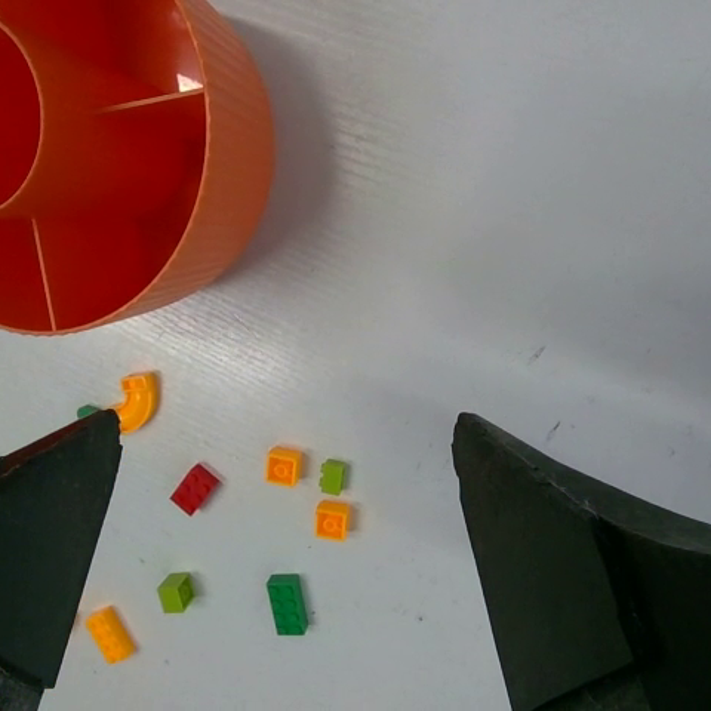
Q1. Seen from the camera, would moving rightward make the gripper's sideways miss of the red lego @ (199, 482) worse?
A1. Yes

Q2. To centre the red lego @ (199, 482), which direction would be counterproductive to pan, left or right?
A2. Right

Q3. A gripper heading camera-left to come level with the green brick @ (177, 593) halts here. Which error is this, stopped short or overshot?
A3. Stopped short

